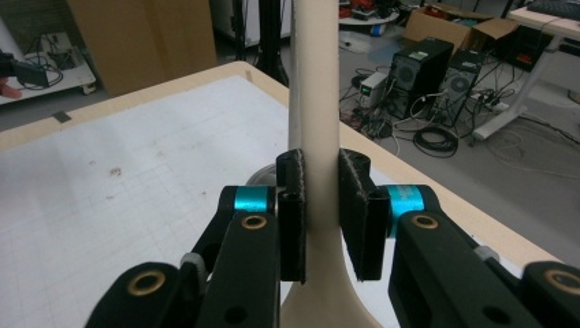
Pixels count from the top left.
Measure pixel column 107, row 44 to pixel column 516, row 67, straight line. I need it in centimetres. Estimated: 285 cm.
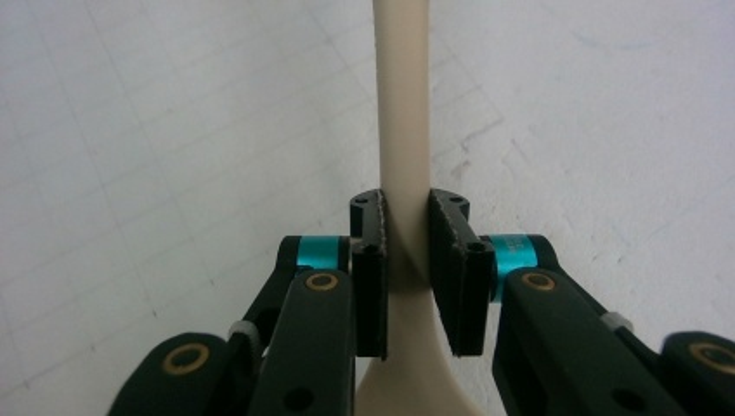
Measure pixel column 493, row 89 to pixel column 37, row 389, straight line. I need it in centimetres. Estimated: 22 cm.
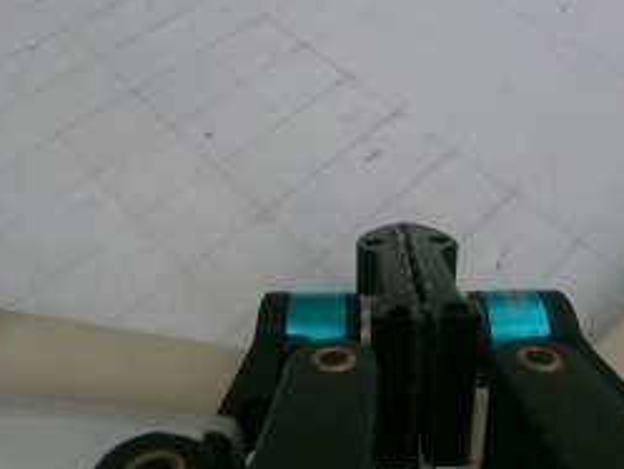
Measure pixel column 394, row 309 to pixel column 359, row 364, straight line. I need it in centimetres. Estimated: 1 cm.
